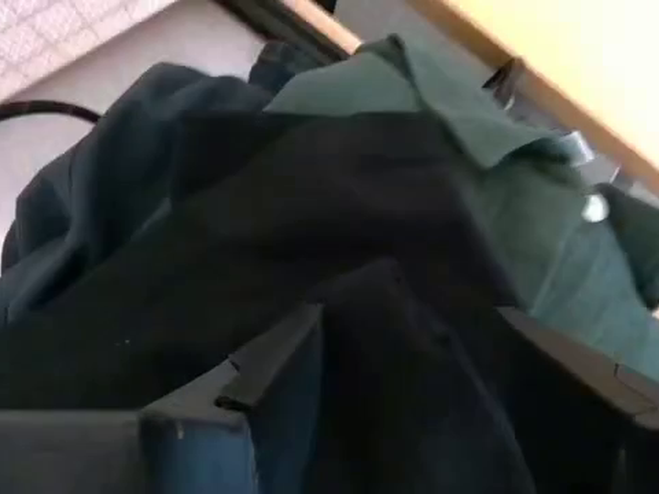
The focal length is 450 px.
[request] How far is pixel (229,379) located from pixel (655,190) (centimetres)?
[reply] 38.8
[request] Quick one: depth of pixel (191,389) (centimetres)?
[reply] 6.6
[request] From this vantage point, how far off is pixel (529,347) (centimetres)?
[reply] 8.2
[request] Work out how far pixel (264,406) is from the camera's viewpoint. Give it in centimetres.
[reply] 6.5
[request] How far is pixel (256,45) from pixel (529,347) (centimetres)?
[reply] 29.1
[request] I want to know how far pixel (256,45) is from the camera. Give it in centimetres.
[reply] 31.0
